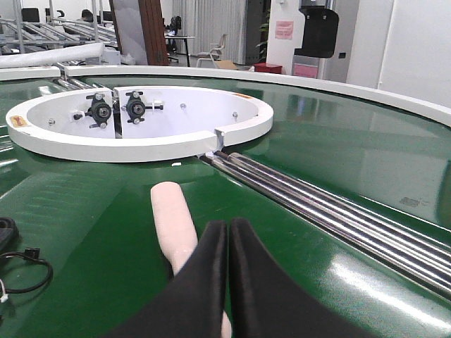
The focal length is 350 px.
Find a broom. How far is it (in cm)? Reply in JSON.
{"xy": [172, 222], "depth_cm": 35.7}
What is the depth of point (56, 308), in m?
0.320
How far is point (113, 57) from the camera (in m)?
1.975
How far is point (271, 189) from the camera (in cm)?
56.7
